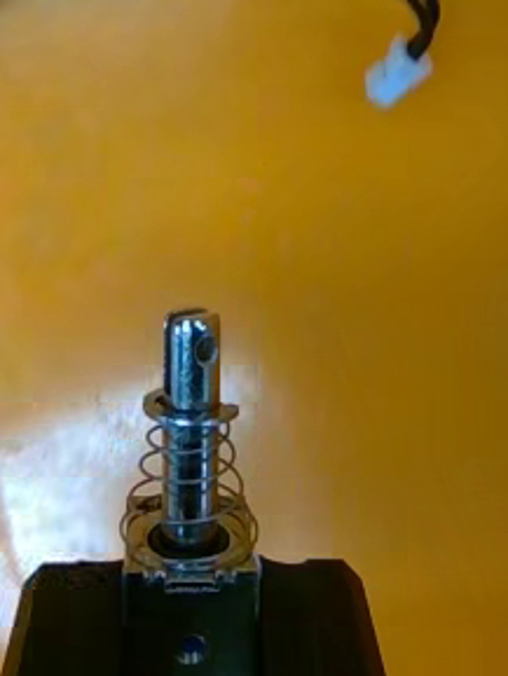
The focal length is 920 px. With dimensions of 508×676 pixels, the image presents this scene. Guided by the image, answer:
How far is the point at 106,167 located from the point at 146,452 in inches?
2.03

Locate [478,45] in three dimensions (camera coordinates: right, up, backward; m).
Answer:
(0.032, 0.041, -0.128)

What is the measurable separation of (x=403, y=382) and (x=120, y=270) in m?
0.050

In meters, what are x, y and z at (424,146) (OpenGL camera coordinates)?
(0.025, 0.028, -0.136)

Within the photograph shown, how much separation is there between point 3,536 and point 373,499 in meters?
0.066

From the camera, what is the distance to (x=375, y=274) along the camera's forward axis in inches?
5.76

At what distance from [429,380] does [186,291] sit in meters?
0.043

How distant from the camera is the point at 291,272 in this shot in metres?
0.146

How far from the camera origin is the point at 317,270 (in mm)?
146

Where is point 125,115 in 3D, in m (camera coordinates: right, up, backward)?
(-0.019, 0.032, -0.131)

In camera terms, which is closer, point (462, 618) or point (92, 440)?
point (92, 440)

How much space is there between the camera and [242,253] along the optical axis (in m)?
0.144

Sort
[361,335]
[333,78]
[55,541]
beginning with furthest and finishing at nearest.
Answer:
[55,541] > [361,335] > [333,78]

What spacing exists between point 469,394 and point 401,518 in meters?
0.027

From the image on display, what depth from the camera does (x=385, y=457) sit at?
16.5cm

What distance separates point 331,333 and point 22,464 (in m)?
0.058

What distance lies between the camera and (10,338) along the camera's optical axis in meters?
0.150

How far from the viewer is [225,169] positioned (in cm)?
13.6

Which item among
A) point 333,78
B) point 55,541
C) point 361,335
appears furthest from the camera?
point 55,541

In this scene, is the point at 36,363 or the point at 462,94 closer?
the point at 462,94

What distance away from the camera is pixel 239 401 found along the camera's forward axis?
158 mm

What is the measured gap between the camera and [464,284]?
0.148 metres

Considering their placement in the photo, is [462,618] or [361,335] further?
[462,618]
